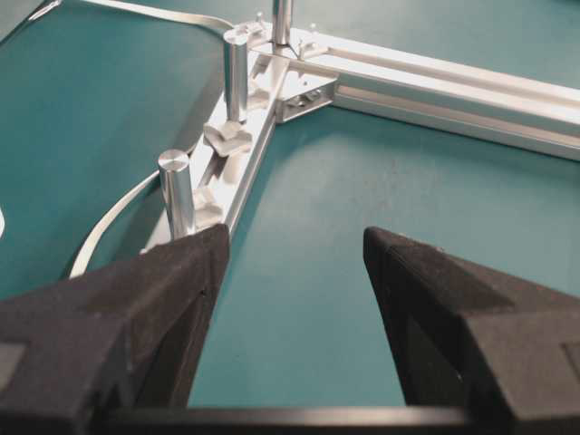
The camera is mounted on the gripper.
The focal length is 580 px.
point (452, 252) distance from viewpoint ... 30.4 cm
point (380, 116) minus point (432, 314) depth ... 25.3 cm
distant one of point (14, 79), point (349, 274) ... Point (14, 79)
point (181, 99) z distance from camera ... 35.8 cm
distance point (101, 261) to point (181, 99) ... 12.2 cm
